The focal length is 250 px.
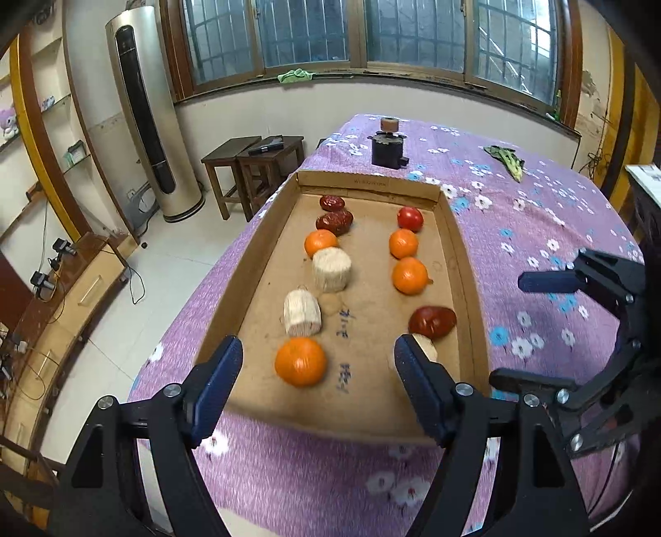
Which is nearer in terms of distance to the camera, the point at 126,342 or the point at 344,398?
the point at 344,398

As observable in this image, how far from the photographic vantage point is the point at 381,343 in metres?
0.197

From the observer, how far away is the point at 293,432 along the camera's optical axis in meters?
0.152

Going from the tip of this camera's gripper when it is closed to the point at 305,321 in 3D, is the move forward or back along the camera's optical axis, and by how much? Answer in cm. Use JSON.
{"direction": "forward", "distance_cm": 5.5}

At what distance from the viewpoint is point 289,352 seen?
0.165m

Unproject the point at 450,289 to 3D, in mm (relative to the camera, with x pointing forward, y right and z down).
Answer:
(235, 134, 19)

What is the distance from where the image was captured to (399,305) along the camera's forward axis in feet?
0.727

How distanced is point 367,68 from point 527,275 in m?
1.487

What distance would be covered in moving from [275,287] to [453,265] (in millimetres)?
185

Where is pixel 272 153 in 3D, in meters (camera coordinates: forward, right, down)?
(1.257, -0.249, -0.634)

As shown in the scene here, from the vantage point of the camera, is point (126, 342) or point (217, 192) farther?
point (217, 192)

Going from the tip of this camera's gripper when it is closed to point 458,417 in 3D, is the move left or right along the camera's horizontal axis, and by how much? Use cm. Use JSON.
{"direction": "right", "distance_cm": 4.4}

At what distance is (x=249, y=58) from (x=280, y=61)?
23.5 cm

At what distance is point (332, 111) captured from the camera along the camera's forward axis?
126.2 centimetres

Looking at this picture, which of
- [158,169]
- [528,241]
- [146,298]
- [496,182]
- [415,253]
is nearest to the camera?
[415,253]

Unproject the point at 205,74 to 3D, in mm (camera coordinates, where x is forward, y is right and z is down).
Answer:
(1387, -868, -1524)

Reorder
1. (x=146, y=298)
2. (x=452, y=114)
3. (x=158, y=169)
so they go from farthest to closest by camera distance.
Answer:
(x=158, y=169) → (x=146, y=298) → (x=452, y=114)

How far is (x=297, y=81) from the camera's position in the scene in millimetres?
1165

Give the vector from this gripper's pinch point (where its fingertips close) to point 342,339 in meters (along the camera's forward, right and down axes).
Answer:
(0.071, 0.020, 0.021)

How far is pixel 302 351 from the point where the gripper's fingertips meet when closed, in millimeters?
41

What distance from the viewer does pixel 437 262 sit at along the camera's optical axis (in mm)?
260

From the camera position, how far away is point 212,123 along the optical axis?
4.903 ft

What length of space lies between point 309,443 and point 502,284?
25.3 cm

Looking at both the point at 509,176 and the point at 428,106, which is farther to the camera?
the point at 428,106

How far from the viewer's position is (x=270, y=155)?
1.243 metres

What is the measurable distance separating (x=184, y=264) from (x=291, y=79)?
1.265 meters

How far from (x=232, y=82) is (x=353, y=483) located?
1.982 metres
